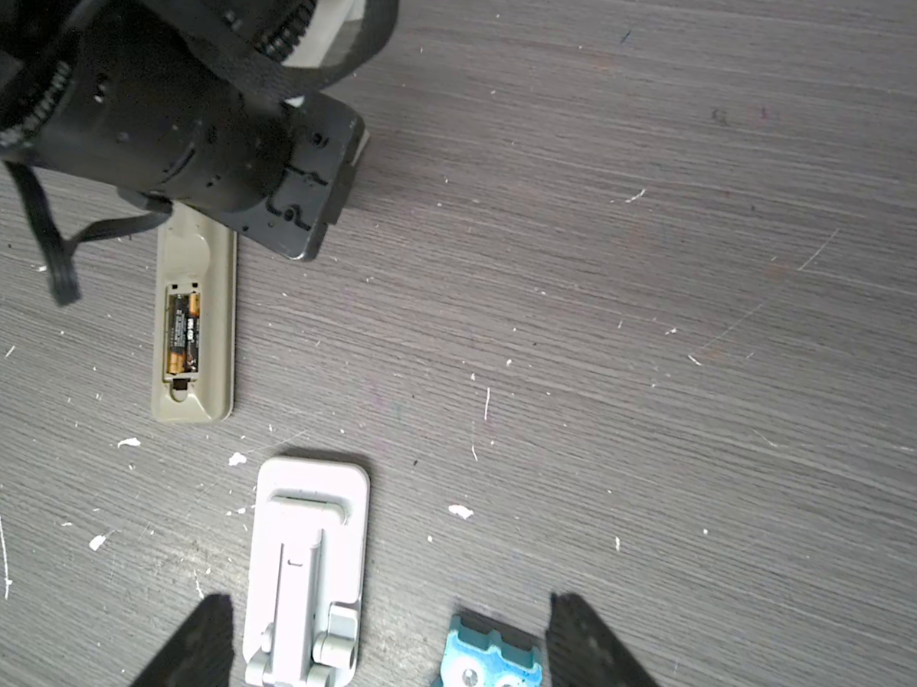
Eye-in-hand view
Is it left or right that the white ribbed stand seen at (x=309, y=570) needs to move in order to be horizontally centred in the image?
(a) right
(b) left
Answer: (a)
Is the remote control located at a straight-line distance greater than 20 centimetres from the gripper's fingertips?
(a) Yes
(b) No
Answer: (a)
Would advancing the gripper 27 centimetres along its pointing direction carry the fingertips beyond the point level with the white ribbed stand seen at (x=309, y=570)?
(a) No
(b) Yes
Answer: (b)
